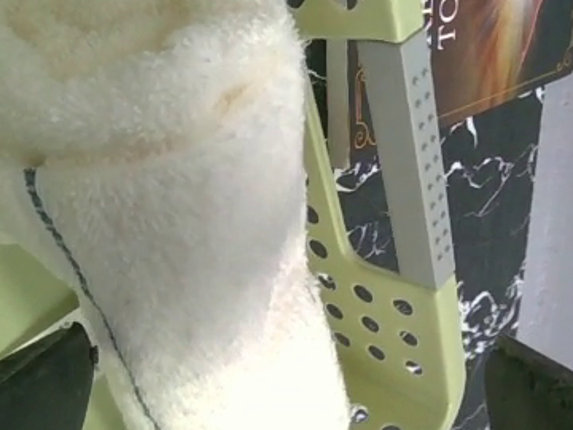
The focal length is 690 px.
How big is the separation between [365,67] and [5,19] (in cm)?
8.6

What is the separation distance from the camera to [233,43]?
11.6 centimetres

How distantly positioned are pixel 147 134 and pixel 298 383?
98mm

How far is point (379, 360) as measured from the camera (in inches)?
9.63

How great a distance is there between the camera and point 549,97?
421 millimetres

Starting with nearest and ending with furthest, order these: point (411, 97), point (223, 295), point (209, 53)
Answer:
point (209, 53)
point (223, 295)
point (411, 97)

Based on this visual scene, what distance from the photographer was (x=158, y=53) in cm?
11.2

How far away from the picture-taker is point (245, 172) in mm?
122

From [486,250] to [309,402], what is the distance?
0.248m

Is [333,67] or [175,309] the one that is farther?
[333,67]

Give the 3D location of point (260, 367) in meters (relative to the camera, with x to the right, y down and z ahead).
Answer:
(-0.006, 0.037, 0.167)

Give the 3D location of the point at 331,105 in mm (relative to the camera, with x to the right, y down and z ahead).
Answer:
(18, -42, 271)

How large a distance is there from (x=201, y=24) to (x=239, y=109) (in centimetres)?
1.5

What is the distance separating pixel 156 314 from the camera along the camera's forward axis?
0.133 meters

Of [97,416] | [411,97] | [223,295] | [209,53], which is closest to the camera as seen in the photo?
[209,53]

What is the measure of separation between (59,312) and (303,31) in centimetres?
11.1

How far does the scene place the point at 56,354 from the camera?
0.438ft

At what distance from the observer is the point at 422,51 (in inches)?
6.69

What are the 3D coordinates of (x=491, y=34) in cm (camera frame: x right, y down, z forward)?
(9.8, -8.6, 33.5)

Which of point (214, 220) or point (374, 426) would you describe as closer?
point (214, 220)

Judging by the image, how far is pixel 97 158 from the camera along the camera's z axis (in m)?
0.115

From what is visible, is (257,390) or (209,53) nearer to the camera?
(209,53)

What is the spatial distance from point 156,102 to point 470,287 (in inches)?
13.12
